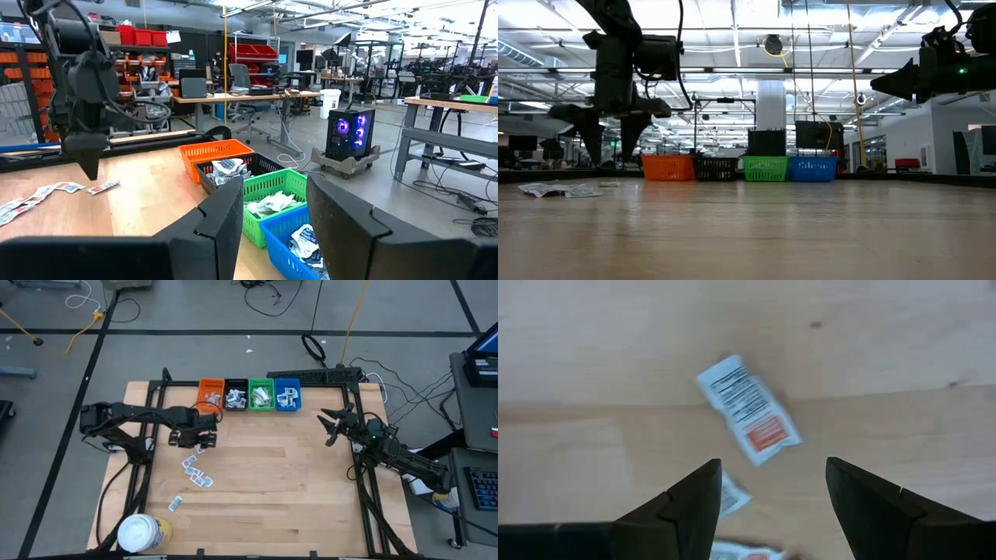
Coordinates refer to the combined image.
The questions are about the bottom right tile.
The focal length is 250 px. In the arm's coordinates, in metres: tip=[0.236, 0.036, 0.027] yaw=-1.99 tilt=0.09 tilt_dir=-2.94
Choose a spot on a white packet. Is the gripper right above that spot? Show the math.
White packet: at (749, 409)
Going straight down, the gripper lands at: (764, 433)
Gap right in the picture ≈ -0.009 m
Gap up in the picture ≈ 0.015 m
Picture right, in the arm's axes = (cos(yaw), sin(yaw)) = (cos(-1.99), sin(-1.99)) = (-0.407, -0.913)
Picture up, in the arm's axes = (-sin(yaw), cos(yaw)) = (0.913, -0.407)
Move = gap right · picture right + gap up · picture up = -0.009 · (-0.407, -0.913) + 0.015 · (0.913, -0.407) = (0.017, 0.002) m
Target = tip + move = (0.236, 0.036) + (0.017, 0.002) = (0.253, 0.038) m
Length of the move = √(0.017² + 0.002²) = 0.017 m
Lined up (within 0.02 m)? 0.017 < 0.02, so yes
